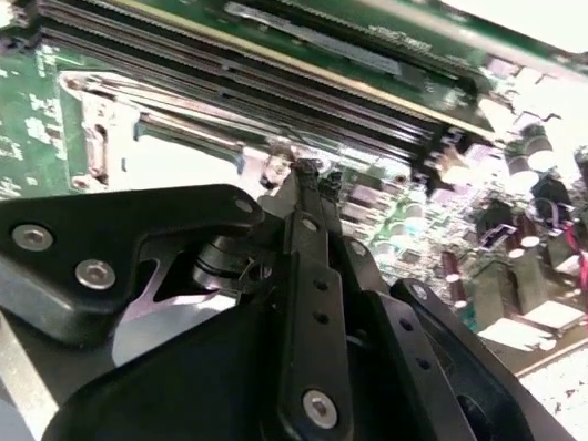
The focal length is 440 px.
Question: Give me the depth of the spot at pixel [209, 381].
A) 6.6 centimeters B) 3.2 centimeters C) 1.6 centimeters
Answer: A

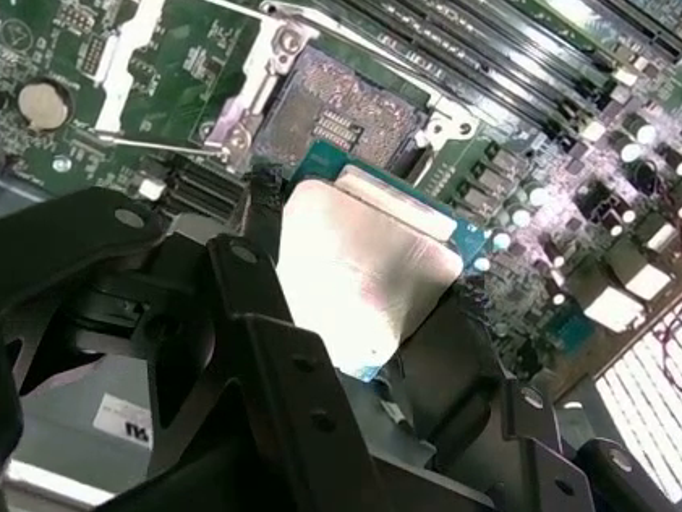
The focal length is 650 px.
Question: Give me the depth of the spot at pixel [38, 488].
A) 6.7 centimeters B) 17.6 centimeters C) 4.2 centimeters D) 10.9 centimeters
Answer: B

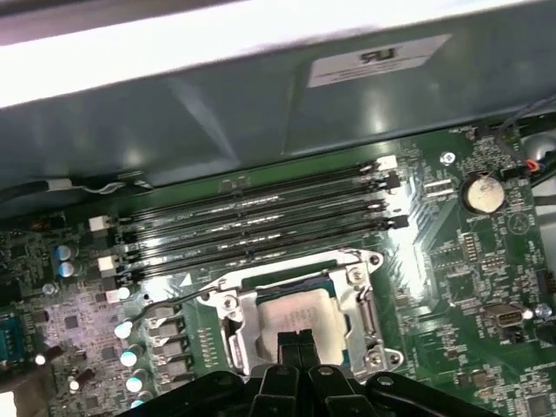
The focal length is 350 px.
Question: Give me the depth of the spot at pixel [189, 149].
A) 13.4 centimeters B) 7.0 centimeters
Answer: A

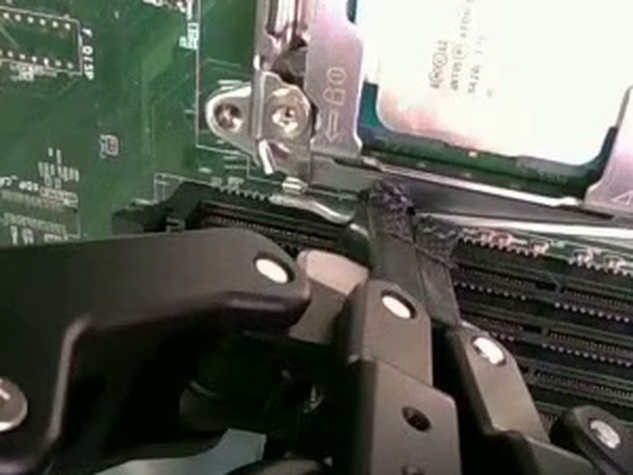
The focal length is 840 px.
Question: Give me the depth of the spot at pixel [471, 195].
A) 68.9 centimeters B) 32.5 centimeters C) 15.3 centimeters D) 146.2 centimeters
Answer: C

